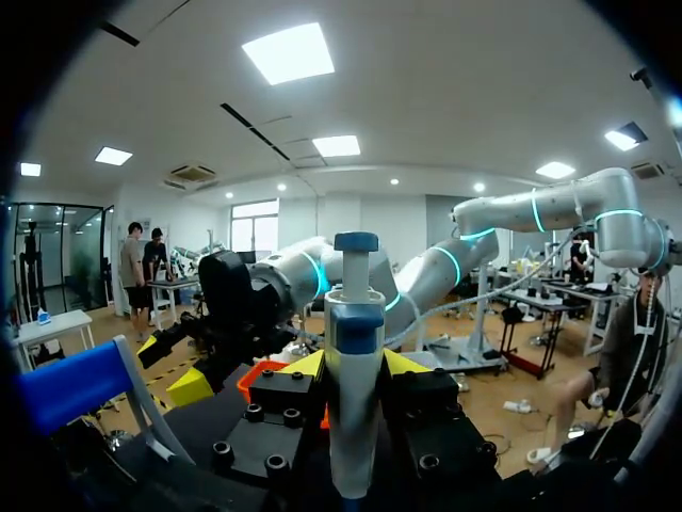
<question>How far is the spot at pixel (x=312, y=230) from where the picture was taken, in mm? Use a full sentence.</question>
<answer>The range from the camera to the spot at pixel (x=312, y=230) is 5376 mm.</answer>
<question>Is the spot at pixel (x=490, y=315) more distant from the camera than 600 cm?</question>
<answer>no</answer>
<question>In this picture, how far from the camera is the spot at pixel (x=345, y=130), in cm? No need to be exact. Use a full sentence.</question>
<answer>Measured from the camera, the spot at pixel (x=345, y=130) is 246 cm away.</answer>
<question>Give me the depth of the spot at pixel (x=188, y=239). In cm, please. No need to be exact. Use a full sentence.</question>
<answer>The estimated depth of the spot at pixel (x=188, y=239) from the camera is 435 cm.</answer>
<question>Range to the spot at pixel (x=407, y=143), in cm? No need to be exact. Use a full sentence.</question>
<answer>The range from the camera to the spot at pixel (x=407, y=143) is 278 cm.</answer>
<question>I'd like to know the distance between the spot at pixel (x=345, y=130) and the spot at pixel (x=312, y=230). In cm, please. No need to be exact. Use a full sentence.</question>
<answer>The real-world distance between the spot at pixel (x=345, y=130) and the spot at pixel (x=312, y=230) is approximately 315 cm.</answer>
